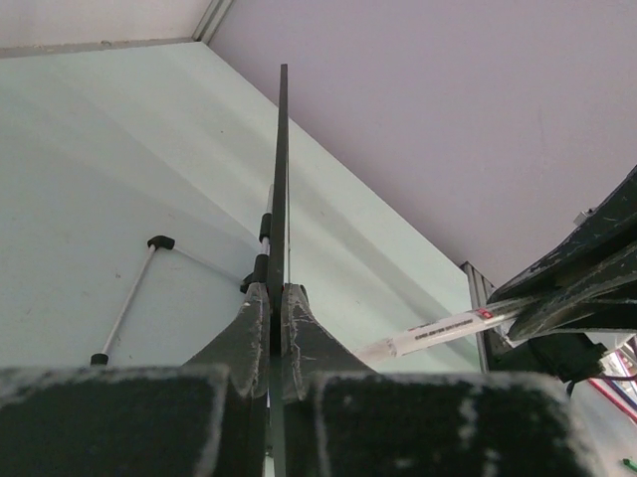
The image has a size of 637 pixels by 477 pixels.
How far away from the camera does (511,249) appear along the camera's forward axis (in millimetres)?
911

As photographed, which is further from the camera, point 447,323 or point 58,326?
point 58,326

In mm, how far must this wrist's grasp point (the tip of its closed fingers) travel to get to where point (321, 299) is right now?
363

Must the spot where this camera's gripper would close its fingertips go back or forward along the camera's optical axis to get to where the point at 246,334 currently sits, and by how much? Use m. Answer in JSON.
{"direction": "back", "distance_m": 0.054}

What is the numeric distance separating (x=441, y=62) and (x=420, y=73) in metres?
0.039

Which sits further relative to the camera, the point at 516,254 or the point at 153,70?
the point at 516,254

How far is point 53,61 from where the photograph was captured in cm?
46.5

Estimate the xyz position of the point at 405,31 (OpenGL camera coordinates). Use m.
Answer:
(0.151, 0.366, -0.767)

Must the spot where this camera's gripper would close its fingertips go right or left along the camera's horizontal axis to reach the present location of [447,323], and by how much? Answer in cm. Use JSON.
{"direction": "right", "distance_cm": 7.3}

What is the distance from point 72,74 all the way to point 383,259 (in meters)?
0.503

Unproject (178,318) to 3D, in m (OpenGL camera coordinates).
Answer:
(-0.118, -0.067, -0.350)

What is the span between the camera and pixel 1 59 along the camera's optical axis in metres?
0.410

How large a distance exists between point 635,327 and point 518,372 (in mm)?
467

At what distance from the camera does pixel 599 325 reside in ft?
0.747

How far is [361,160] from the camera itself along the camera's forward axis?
0.885 meters

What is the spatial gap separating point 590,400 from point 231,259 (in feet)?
2.714

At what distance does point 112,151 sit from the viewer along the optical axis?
43.2 centimetres

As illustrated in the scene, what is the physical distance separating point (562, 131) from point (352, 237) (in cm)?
43.8

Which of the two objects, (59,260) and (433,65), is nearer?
(59,260)

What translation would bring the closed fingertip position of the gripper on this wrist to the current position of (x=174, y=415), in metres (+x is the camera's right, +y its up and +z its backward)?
(0.003, 0.006, 0.117)

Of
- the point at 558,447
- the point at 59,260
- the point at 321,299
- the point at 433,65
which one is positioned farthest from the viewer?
the point at 433,65

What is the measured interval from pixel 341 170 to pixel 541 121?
36.3 centimetres

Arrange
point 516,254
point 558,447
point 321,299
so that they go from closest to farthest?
point 558,447 → point 321,299 → point 516,254

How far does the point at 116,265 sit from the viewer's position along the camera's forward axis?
1.123 ft

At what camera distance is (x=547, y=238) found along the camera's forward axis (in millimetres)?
885

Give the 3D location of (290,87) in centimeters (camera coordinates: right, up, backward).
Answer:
(-5.8, 30.0, -84.9)

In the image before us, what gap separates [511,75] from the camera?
0.766 m
